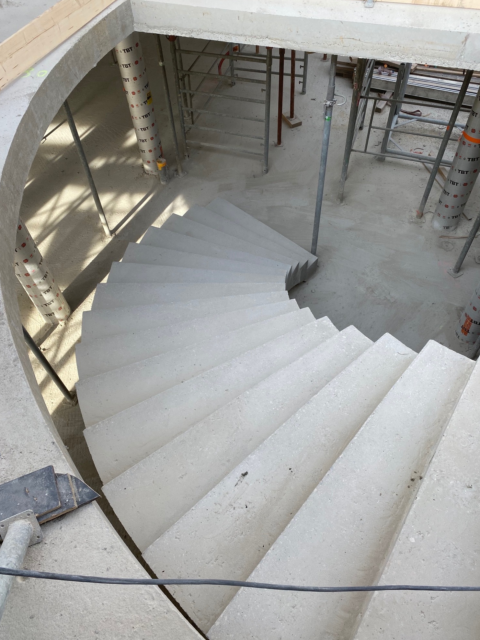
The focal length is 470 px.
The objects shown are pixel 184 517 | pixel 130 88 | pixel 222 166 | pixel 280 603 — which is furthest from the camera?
pixel 222 166

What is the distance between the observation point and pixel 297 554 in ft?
8.48

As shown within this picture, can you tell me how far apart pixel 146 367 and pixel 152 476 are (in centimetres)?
144

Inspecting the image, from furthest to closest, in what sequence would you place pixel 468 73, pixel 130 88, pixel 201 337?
1. pixel 130 88
2. pixel 468 73
3. pixel 201 337

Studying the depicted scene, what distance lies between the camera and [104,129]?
1004 cm

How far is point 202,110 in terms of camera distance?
8364 mm

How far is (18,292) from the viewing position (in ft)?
25.3

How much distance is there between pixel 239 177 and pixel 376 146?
2866 mm

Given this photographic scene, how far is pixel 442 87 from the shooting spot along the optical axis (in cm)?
969

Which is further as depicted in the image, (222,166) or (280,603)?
(222,166)

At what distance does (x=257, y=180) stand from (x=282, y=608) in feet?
25.6

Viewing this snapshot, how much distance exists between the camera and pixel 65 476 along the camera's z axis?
232 centimetres

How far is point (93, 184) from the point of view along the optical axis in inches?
297

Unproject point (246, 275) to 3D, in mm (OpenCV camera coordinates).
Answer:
(90, -605, 6324)

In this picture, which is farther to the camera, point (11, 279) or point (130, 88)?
point (130, 88)

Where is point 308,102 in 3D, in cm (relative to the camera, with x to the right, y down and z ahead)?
(155, -493, 1059)

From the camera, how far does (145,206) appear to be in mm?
8713

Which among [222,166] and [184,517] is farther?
[222,166]

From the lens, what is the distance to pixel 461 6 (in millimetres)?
4899

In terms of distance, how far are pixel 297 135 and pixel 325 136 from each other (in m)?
4.24

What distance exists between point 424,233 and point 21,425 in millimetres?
7283

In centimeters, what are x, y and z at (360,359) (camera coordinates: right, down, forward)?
(102, 34, 394)

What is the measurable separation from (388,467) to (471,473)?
0.46m
